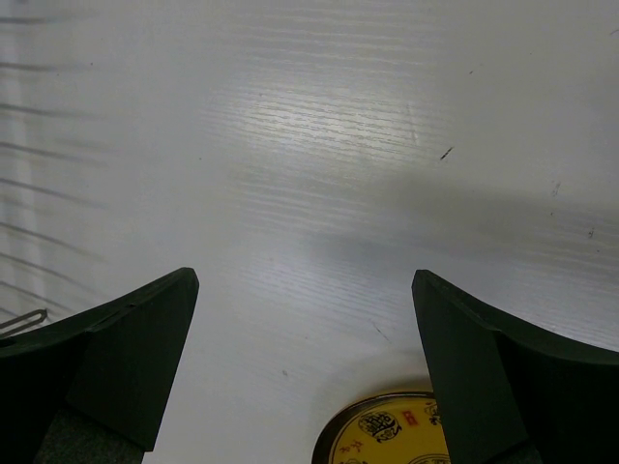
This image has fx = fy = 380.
**Question:** I need to know which is nearer the camera, the spot at pixel (148, 395) or the spot at pixel (262, 287). Answer in a sentence.
**Answer:** Looking at the spot at pixel (148, 395) and the spot at pixel (262, 287), what sits nearer the lens is the spot at pixel (148, 395).

**Question:** Seen from the camera, which is farther off, the spot at pixel (126, 103) or the spot at pixel (452, 442)? Answer in a sentence.
**Answer:** Given the spot at pixel (126, 103) and the spot at pixel (452, 442), the farther one from the lens is the spot at pixel (126, 103).

**Question:** I need to know: is the spot at pixel (170, 154) over 20 inches from the camera? Write 1 for yes and 0 for no.
**Answer:** 0

**Question:** I want to know how far the spot at pixel (102, 192) is from the camera. In inches, please. No need to be exact. Answer in a sentence.
**Answer:** Seen from the camera, the spot at pixel (102, 192) lies at a depth of 10 inches.

**Question:** Work out how far the spot at pixel (262, 287) is from the spot at pixel (76, 178). In inches, please. No need to be exact. Answer in a sentence.
**Answer:** Going straight from the spot at pixel (262, 287) to the spot at pixel (76, 178) covers 6 inches.

**Question:** Estimate depth: the spot at pixel (76, 178). In inches, please. No need to be exact. Answer in a sentence.
**Answer:** The z-distance from the camera to the spot at pixel (76, 178) is 11 inches.

